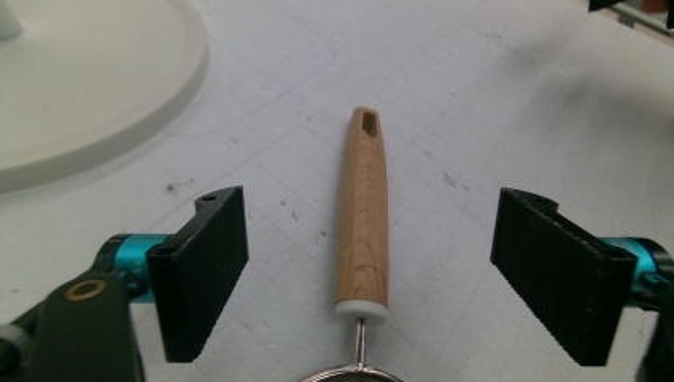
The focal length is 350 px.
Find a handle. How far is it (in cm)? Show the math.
Position in the image: (363, 207)
Edges: (340, 214), (387, 214)
Size in the image = 387 − 340 = 47 px
True size ≈ 2.0 cm
Depth = focal length × true size ÷ size in the image = 350 × 2.0 ÷ 47 = 14.9 cm
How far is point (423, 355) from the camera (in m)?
0.14
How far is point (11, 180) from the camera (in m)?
0.14
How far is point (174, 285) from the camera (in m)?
0.07
